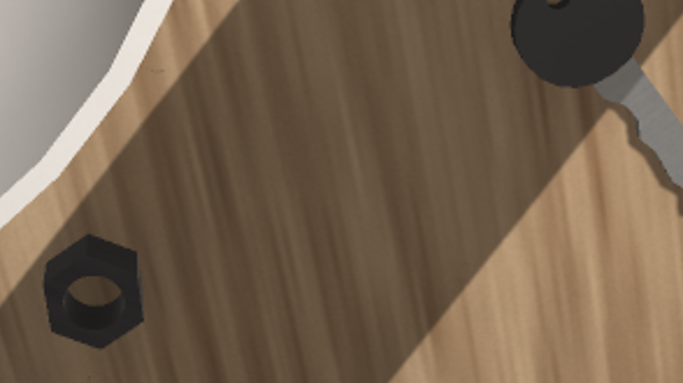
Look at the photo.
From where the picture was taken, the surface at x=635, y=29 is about 23.3 centimetres away.
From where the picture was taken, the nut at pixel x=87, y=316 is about 24.1 centimetres away.
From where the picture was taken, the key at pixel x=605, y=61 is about 23.5 centimetres away.
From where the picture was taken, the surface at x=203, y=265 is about 24.5 centimetres away.
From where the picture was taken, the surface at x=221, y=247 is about 24.4 centimetres away.
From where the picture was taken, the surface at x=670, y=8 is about 23.6 centimetres away.
